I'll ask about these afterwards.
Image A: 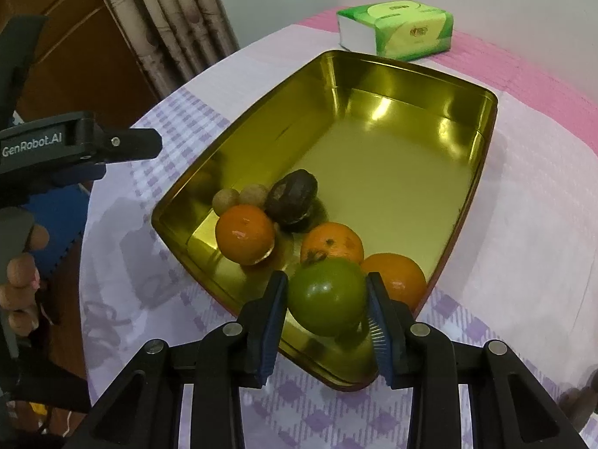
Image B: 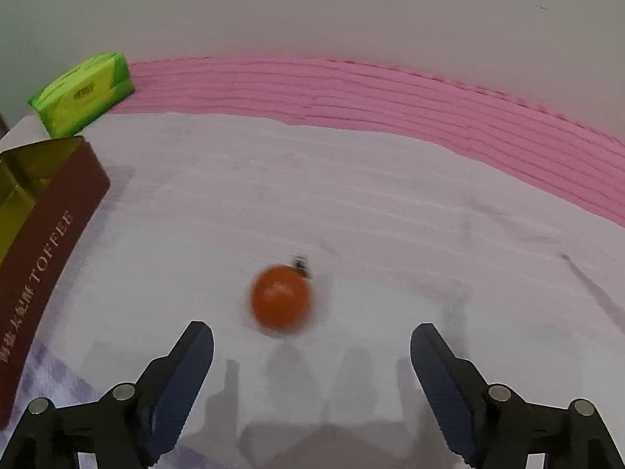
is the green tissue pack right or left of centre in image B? left
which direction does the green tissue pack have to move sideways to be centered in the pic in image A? left
